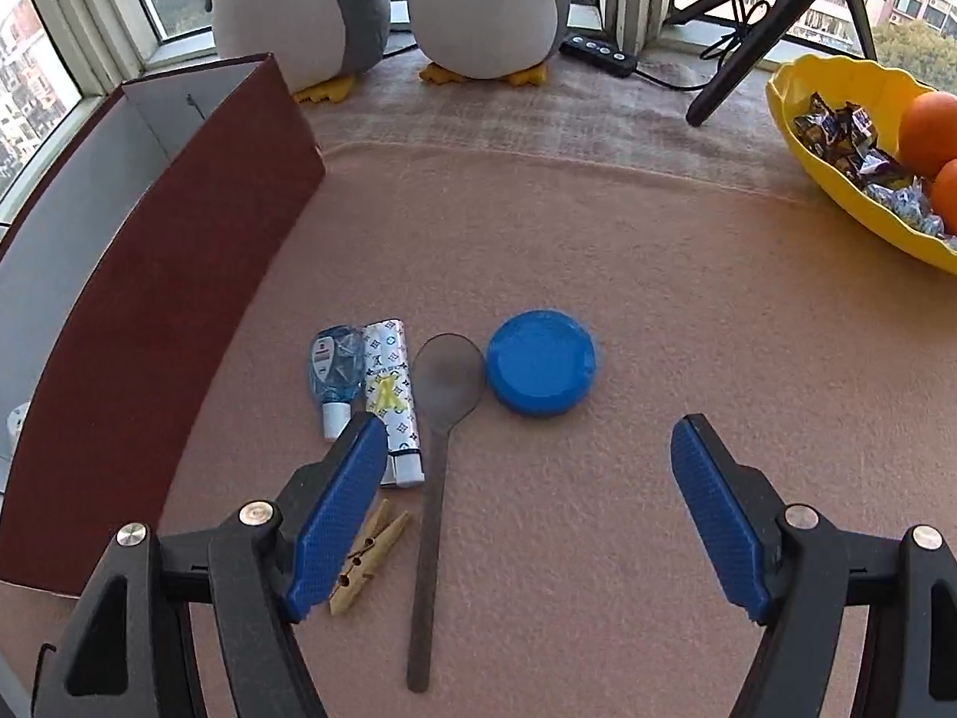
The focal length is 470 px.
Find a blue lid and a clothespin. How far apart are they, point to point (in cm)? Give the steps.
Blue lid: pixel (541, 351), depth ≈ 21.2 cm
Clothespin: pixel (369, 556), depth ≈ 16.7 cm
Offset across the image ≈ 11.0 cm
Depth offset = 21.2 - 16.7 = 4.5 cm
Total distance = √(offset across the image² + depth offset²) = √(11.0² + 4.5²) = 11.9 cm
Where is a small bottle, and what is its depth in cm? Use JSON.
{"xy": [334, 369], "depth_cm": 20.5}
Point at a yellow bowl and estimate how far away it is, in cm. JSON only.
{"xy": [870, 216], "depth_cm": 21.6}
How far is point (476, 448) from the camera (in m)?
0.202
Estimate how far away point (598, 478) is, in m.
0.193
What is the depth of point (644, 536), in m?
0.178
